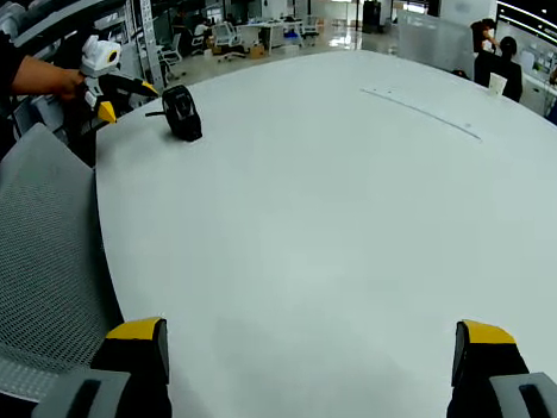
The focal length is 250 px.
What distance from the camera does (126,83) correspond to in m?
0.381

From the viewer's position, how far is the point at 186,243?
0.779 feet

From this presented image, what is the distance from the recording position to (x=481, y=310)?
0.481ft

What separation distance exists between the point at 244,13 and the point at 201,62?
2180 millimetres

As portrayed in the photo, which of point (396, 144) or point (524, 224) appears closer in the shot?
point (524, 224)

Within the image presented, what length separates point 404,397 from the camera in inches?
4.71

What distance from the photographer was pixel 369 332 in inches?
6.27

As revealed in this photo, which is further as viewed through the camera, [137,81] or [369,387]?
[137,81]

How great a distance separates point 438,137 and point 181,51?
5.393 m

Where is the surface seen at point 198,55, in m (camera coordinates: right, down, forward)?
(-1.669, -2.935, 4.082)

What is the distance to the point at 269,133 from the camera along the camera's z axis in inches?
14.33

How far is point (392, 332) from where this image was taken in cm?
15.5

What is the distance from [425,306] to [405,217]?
9.6 centimetres

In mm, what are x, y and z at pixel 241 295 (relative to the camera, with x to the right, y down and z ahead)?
(-31, 70, 194)

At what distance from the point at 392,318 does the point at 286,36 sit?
486.0 cm

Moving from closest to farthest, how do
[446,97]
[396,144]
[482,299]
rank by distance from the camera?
[482,299] → [396,144] → [446,97]

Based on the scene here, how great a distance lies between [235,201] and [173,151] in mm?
170

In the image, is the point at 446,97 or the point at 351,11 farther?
the point at 351,11

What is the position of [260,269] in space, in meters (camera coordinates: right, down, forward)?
(-0.016, 0.052, 0.210)

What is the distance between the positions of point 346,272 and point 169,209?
20.6 cm

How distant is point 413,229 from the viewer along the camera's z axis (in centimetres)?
21.6

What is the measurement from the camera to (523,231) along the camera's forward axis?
7.21 inches

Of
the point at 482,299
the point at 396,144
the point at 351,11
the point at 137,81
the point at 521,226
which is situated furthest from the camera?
the point at 351,11
